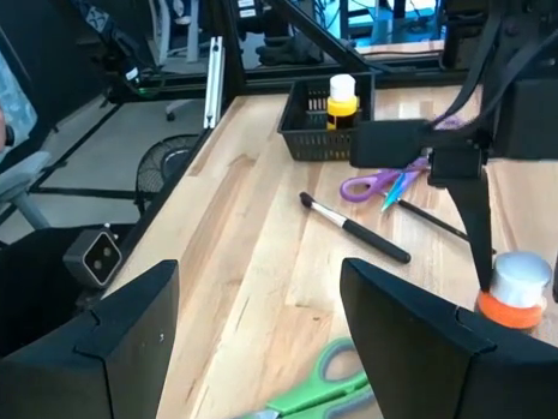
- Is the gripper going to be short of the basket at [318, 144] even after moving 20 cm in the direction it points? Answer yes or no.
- yes
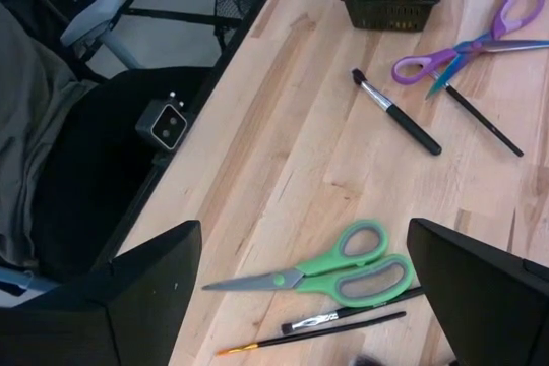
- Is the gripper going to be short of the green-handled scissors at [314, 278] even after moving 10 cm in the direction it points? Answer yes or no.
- yes
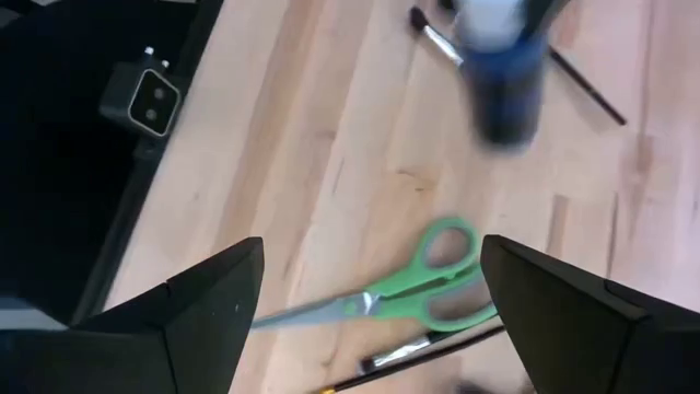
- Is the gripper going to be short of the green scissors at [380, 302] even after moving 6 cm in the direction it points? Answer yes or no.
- yes
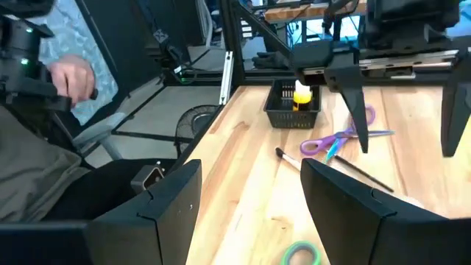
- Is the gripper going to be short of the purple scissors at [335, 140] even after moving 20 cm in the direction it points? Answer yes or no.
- yes
